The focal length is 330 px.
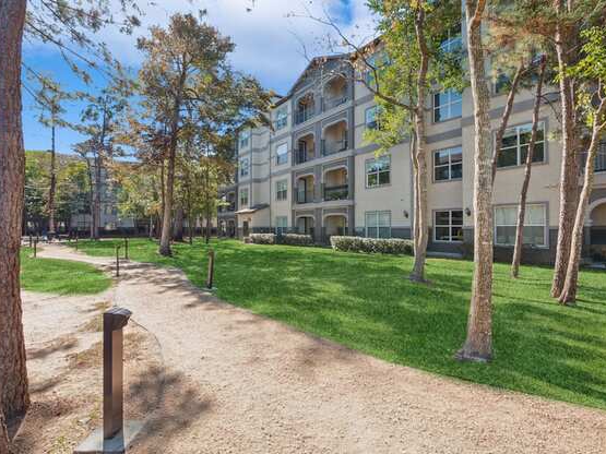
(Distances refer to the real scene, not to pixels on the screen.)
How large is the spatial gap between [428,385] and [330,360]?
1.36 m

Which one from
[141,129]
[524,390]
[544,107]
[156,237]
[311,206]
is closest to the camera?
[524,390]

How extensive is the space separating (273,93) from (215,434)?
2011cm

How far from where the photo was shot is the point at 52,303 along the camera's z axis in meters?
8.38

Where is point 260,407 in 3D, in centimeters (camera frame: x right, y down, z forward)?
(-45, 194, 357)

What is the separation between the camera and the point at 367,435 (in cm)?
308

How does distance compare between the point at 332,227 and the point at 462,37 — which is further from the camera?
the point at 332,227

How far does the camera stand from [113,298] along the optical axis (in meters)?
8.78

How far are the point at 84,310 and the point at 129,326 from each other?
2152mm

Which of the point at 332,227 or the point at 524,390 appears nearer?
the point at 524,390

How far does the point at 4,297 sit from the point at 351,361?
4027 mm

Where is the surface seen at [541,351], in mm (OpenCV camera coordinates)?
(3692, 1938, 5048)

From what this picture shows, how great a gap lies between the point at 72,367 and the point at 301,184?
26173 millimetres

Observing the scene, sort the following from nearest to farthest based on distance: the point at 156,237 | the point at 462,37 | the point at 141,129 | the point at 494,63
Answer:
1. the point at 494,63
2. the point at 462,37
3. the point at 141,129
4. the point at 156,237

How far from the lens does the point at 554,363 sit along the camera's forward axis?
4598 mm

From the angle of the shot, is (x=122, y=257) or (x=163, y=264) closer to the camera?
(x=163, y=264)

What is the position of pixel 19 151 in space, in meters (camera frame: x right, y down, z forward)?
(-2.80, -0.75, 3.35)

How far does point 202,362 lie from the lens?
4.74 meters

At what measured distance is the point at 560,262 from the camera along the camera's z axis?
27.8 feet

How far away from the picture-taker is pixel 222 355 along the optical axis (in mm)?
4997

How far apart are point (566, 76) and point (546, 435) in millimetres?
8146

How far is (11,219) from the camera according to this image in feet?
10.9

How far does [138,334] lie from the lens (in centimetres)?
599
